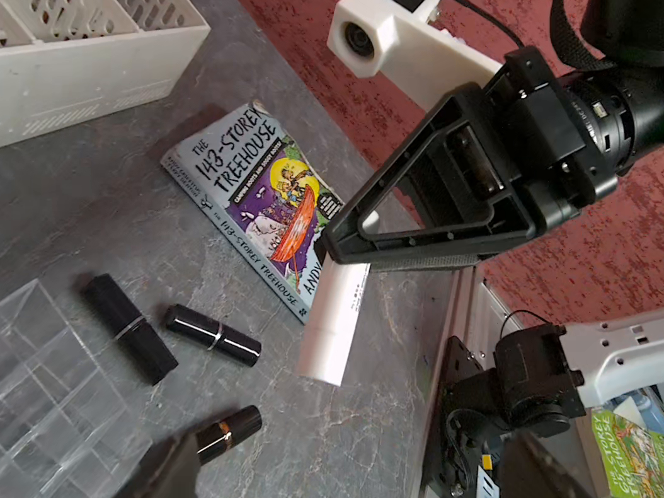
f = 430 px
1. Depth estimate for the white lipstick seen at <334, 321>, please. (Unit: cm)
approximately 16.3 cm
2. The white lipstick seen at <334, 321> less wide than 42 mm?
yes
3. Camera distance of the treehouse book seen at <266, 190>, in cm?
approximately 42.5 cm
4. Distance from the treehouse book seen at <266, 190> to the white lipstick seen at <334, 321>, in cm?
approximately 28.0 cm
